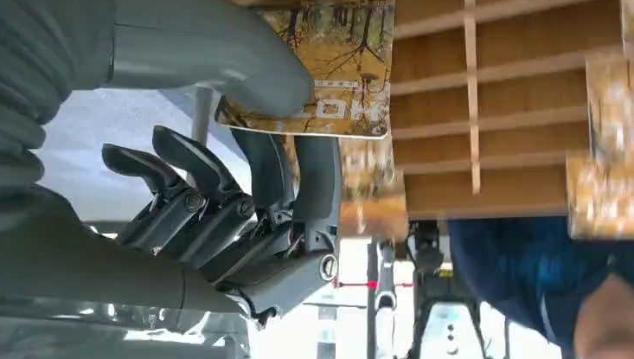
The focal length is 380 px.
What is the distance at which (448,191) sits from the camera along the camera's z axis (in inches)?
8.34

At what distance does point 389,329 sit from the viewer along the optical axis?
160.6 cm

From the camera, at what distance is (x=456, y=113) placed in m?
0.17

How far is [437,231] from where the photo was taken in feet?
5.95

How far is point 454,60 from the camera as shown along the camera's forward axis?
0.16 m

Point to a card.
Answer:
(335, 60)

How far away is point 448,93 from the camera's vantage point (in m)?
0.17

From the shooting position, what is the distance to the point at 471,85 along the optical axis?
0.16 m

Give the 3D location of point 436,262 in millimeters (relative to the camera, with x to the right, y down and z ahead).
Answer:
(547, 382, 1715)

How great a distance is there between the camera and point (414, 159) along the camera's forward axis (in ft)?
0.63

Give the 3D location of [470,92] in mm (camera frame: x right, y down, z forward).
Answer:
(64, -36, 158)
